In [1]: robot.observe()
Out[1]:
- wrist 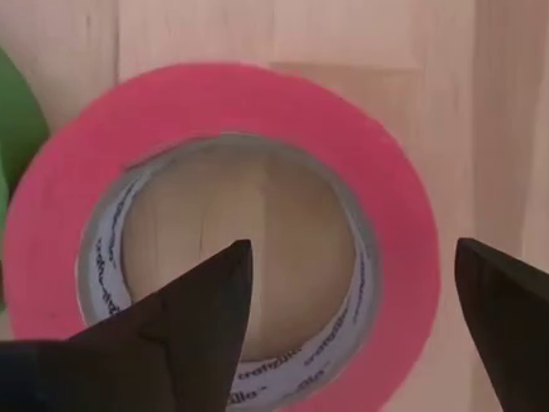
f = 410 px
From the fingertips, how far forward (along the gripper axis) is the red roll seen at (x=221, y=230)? 2.6 cm more.
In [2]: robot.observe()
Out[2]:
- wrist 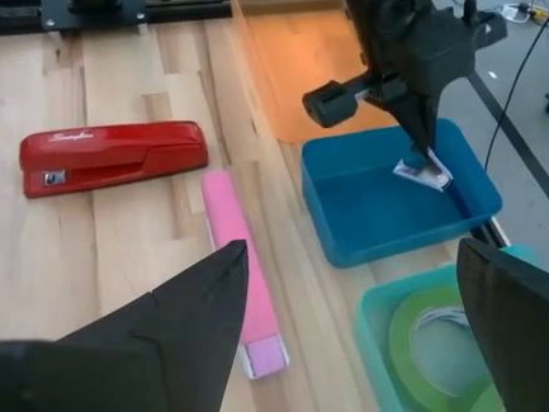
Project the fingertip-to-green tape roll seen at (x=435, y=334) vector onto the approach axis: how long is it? 22.6 cm ahead.
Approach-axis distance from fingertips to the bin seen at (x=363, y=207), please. About 33.2 cm.
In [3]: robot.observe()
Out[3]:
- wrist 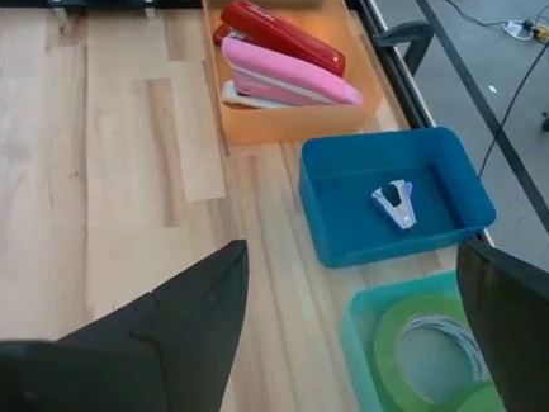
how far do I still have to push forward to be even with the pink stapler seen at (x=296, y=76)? That'd be 38.1 cm.
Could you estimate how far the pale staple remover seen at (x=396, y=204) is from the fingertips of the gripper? The gap is 37.1 cm.
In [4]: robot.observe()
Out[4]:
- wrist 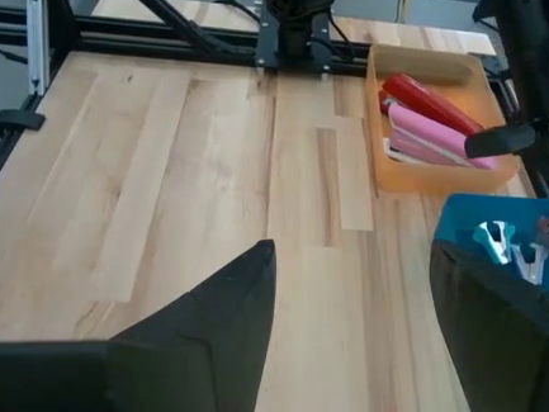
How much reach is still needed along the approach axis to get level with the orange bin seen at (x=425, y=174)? Estimated 41.1 cm.
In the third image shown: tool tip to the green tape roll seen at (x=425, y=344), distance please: I estimate 33.1 cm.
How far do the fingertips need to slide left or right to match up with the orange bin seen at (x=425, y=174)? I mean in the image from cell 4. Close to 12.7 cm right.
